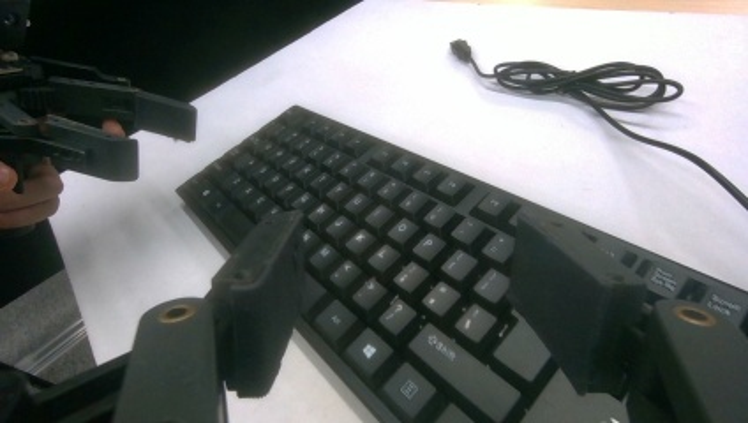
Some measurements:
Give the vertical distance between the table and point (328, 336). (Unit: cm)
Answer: around 1.7cm
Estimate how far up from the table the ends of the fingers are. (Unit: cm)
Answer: around 9.0cm
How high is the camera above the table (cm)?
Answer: around 17.3cm
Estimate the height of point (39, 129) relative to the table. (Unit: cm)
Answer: around 11.3cm
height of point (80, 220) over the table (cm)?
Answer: around 0.0cm
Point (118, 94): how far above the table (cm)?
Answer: around 9.9cm
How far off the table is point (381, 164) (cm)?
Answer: around 2.1cm
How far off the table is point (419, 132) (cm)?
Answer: around 0.0cm
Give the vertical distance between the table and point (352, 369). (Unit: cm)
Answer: around 1.6cm
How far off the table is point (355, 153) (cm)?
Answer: around 2.1cm
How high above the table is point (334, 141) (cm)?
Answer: around 2.2cm
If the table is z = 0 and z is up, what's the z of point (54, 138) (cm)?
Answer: around 10.8cm
